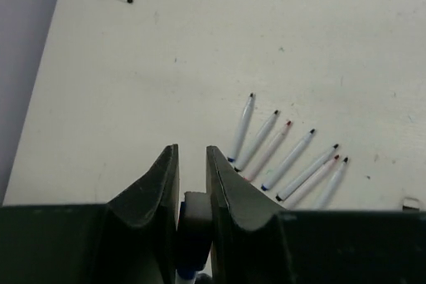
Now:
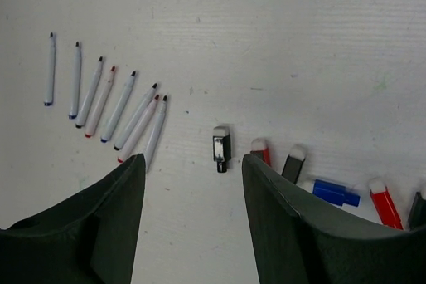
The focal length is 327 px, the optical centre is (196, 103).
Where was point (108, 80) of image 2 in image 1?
[281, 132]
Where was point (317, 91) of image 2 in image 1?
out of view
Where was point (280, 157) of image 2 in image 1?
out of view
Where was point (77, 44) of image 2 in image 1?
[251, 95]
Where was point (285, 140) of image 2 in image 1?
out of view
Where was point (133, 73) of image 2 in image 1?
[312, 131]
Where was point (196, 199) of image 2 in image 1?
hidden
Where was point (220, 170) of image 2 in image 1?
hidden
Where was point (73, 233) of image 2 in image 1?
on the gripper
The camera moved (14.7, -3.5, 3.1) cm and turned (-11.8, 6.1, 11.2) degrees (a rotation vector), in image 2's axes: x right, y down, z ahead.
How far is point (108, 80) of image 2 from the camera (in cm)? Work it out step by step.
Match in image 1: (281, 132)
Lens distortion: small
Without the rotation = (281, 132) rotated by (11.8, -6.1, -11.2) degrees = (243, 51)
Parallax in x = 243 - 108 = 135 px
Pixels from centre = 243 - 196 = 47 px
Depth = (focal length * move right - pixels from centre * move ahead) / parallax = (327 * 14.7 - 47 * 3.1) / 135 = (4806.9 - 145.7) / 135 = 4661.2 / 135 = 34.5 cm
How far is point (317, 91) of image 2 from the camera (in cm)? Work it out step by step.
Match in image 1: out of view, so can't triangulate
Depth by eye ≈ 25.2 cm
